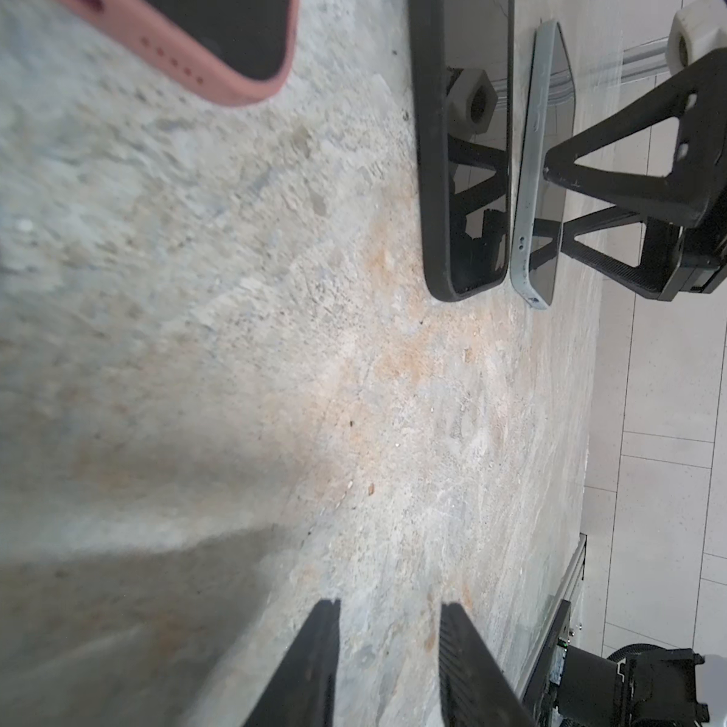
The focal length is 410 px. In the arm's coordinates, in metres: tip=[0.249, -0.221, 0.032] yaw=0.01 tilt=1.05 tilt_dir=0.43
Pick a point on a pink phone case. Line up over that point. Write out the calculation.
Pink phone case: at (194, 64)
Going straight down, the gripper lands at: (299, 585)
Offset right in the picture: about -0.031 m
Offset up in the picture: about 0.102 m
Picture right, in the arm's axes = (cos(yaw), sin(yaw)) = (cos(0.01), sin(0.01)) = (1.000, 0.010)
Picture up, in the arm's axes = (-sin(yaw), cos(yaw)) = (-0.010, 1.000)
Move = offset right * picture right + offset up * picture up = -0.031 * (1.000, 0.010) + 0.102 * (-0.010, 1.000) = (-0.032, 0.102) m
Target = tip + move = (0.249, -0.221) + (-0.032, 0.102) = (0.217, -0.119) m
Length of the move = sqrt((-0.032)^2 + 0.102^2) = 0.107 m
Lined up to begin with (within 0.02 m)? 0.107 >= 0.02, so no
